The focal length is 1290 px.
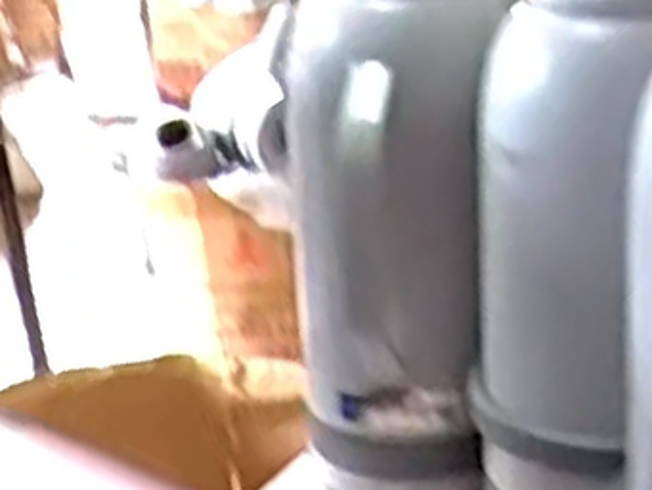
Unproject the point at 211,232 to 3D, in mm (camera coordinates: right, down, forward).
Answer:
(-202, -22, 2299)

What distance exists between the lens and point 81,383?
1.576m

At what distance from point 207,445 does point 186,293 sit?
0.823m

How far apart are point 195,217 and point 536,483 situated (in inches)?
62.87

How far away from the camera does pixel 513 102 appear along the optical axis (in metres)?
0.741

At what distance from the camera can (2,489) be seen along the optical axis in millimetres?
263

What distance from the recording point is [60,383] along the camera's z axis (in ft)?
5.205

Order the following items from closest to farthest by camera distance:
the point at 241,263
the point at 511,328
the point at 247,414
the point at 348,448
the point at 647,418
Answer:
1. the point at 647,418
2. the point at 511,328
3. the point at 348,448
4. the point at 247,414
5. the point at 241,263

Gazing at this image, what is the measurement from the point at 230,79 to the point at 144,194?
0.272 meters

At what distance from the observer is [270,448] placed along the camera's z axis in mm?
1563

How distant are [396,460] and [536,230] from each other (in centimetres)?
23.6

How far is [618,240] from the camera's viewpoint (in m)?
0.632

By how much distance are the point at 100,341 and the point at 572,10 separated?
191.9cm

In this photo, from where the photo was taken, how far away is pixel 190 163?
227.9 centimetres

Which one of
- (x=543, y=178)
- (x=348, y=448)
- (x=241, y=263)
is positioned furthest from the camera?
(x=241, y=263)

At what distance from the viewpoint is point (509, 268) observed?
0.743 metres

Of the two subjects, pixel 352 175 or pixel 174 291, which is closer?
pixel 352 175

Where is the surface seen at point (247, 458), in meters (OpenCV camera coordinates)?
(-0.094, 0.257, 1.575)

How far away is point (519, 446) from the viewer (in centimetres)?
77.5

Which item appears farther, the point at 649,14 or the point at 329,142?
the point at 329,142

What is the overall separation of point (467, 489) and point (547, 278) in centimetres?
20.3

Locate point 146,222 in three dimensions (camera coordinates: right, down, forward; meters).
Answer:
(-0.330, -0.041, 2.396)

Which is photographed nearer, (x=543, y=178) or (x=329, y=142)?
(x=543, y=178)
